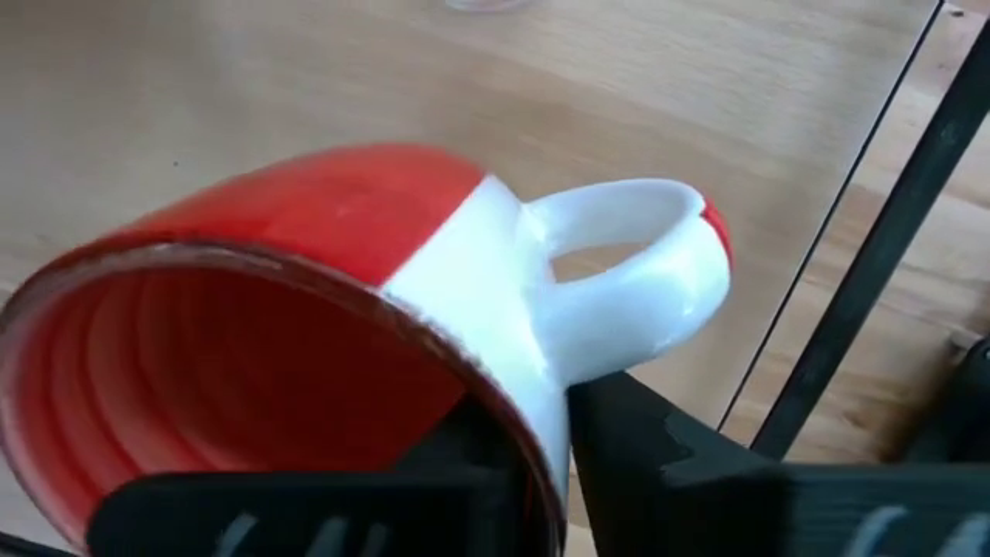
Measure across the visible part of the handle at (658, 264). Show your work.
Actual size ≈ 3.6 cm
Endpoints: (535, 296), (729, 247)
Apparent size = sqrt((729 - 535)^2 + (296 - 247)^2) = 200 px
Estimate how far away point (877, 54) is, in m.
0.15
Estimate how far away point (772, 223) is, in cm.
17.0
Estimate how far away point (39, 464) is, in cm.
9.4
